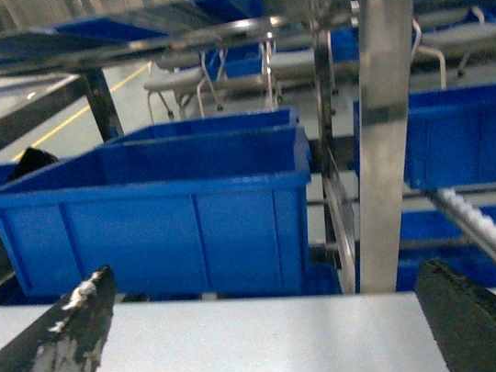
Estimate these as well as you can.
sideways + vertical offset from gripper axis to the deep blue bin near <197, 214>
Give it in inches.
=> It's 2.3 inches to the left and 7.6 inches down.
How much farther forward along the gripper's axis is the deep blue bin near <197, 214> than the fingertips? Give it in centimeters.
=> Roughly 31.5 centimeters.
